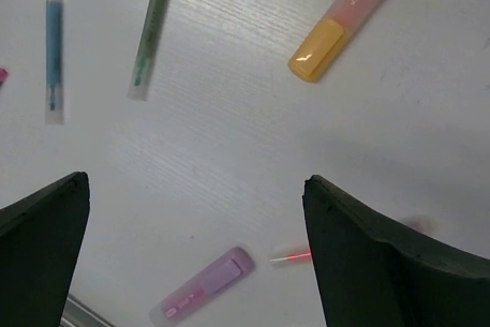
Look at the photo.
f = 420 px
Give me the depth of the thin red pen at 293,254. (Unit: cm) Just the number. 33.5
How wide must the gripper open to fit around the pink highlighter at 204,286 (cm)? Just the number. 2.5
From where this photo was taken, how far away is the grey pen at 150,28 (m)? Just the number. 0.349
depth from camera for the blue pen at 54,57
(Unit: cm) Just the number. 39.2
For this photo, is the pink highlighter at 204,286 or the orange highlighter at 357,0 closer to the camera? orange highlighter
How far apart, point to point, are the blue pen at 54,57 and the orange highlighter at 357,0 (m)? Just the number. 0.270
